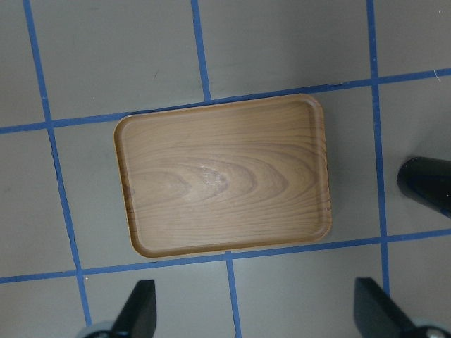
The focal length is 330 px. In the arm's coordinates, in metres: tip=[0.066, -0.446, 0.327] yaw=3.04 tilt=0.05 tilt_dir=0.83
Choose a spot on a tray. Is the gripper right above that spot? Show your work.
Tray: pixel (227, 176)
Going straight down, the gripper lands at: (242, 175)
Offset right in the picture ≈ -0.022 m
Offset up in the picture ≈ -0.001 m
Picture right, in the arm's axes = (cos(yaw), sin(yaw)) = (cos(3.04), sin(3.04)) = (-0.995, 0.101)
Picture up, in the arm's axes = (-sin(yaw), cos(yaw)) = (-0.101, -0.995)
Move = offset right × picture right + offset up × picture up = -0.022 × (-0.995, 0.101) + (-0.001) × (-0.101, -0.995) = (0.022, -0.001) m
Target = tip + move = (0.066, -0.446) + (0.022, -0.001) = (0.088, -0.447) m
Distance to move = √(0.022² + (-0.001)²) = 0.022 m
Lined up (within 0.02 m)? 0.022 ≥ 0.02, so no
